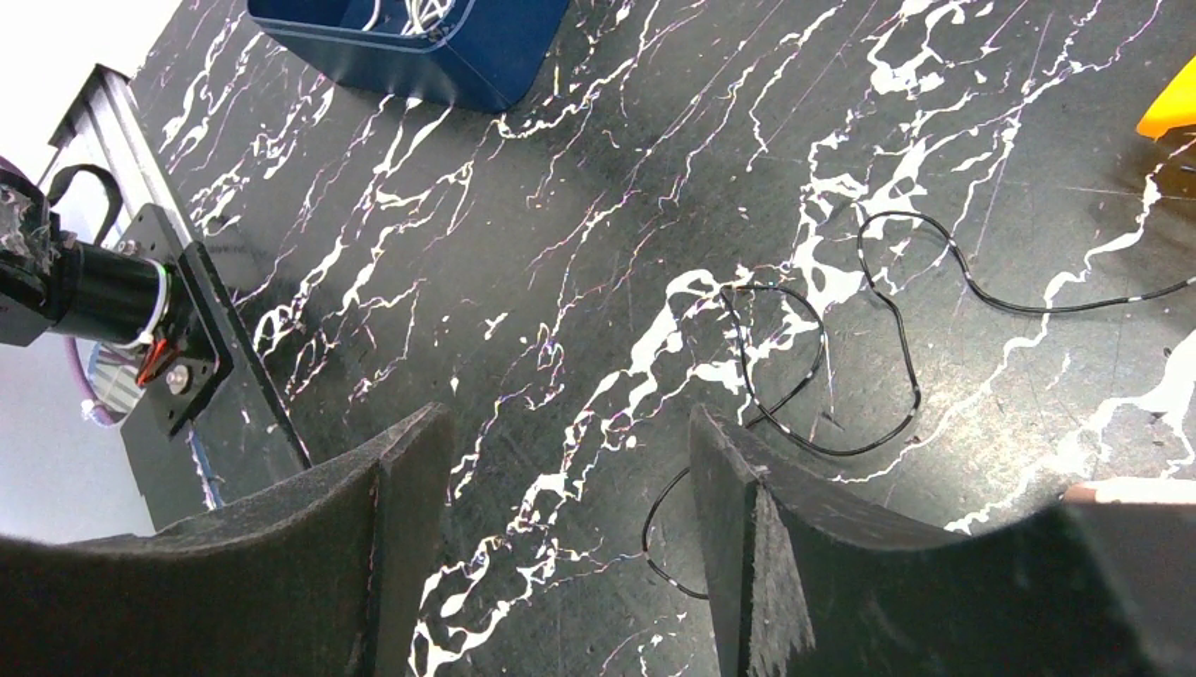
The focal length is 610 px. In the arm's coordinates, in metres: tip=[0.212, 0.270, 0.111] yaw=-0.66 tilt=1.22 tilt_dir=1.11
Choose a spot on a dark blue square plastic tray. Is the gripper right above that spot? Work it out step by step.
Dark blue square plastic tray: at (467, 64)
Going straight down, the gripper lands at: (700, 456)
Gap right in the picture ~ -0.087 m
Gap up in the picture ~ 0.183 m
Picture right, in the arm's axes = (cos(yaw), sin(yaw)) = (cos(-0.66), sin(-0.66)) = (0.790, -0.613)
Picture up, in the arm's axes = (-sin(yaw), cos(yaw)) = (0.613, 0.790)
Move = gap right * picture right + gap up * picture up = -0.087 * (0.790, -0.613) + 0.183 * (0.613, 0.790) = (0.043, 0.198) m
New position = tip + move = (0.212, 0.270) + (0.043, 0.198) = (0.255, 0.468) m
Distance to move = sqrt(0.043**2 + 0.198**2) = 0.203 m
Lined up (within 0.02 m)? 0.203 >= 0.02, so no
